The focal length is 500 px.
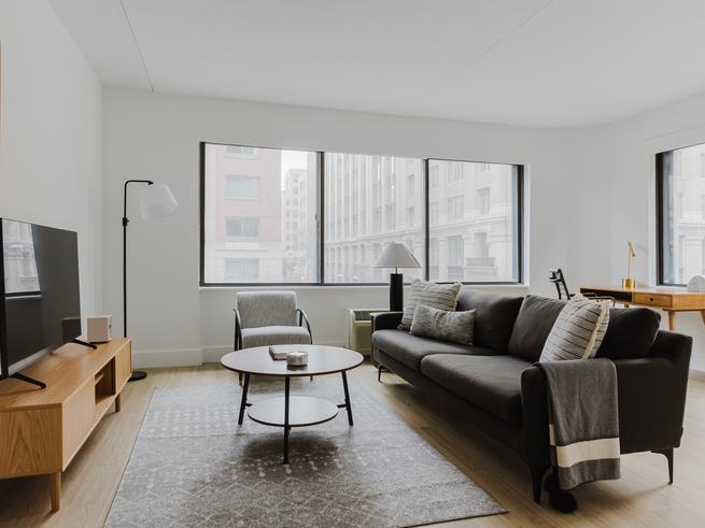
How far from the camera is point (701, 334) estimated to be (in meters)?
4.90

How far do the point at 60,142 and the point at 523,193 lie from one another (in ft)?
16.6

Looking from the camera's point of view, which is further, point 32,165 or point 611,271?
point 611,271

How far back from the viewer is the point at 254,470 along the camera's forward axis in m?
2.50

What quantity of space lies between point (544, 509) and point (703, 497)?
79cm

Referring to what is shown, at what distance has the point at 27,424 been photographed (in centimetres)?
197

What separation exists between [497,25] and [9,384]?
3.66 meters

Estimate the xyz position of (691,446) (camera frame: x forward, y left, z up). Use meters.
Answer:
(2.89, -1.97, -1.06)

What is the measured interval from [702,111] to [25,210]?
5.82m

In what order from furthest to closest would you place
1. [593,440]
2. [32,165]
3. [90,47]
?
[90,47] > [32,165] > [593,440]

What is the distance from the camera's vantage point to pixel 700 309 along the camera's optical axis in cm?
446

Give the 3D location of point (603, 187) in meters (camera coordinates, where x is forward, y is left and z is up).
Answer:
(6.05, -3.05, 0.93)

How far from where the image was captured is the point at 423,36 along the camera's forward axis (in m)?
3.71

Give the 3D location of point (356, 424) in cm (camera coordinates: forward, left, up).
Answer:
(318, -3, -103)

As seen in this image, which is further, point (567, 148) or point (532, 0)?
point (567, 148)

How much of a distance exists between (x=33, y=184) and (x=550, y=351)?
3113 millimetres

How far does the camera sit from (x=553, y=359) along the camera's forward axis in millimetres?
2509

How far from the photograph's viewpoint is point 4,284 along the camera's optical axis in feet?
6.93

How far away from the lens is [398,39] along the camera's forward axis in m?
3.76

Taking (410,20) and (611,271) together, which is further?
(611,271)

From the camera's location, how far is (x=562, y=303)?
121 inches

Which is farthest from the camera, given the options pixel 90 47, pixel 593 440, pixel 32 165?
pixel 90 47

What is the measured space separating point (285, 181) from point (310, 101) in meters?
0.89
